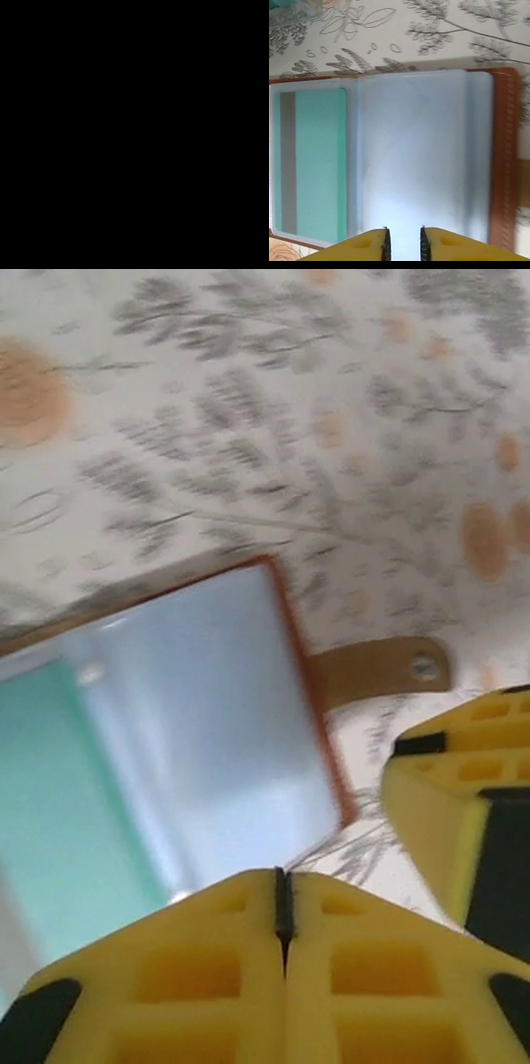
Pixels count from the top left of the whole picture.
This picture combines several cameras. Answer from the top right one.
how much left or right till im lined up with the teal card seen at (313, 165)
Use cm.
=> 5.2 to the left
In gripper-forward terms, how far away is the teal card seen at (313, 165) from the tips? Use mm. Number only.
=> 72
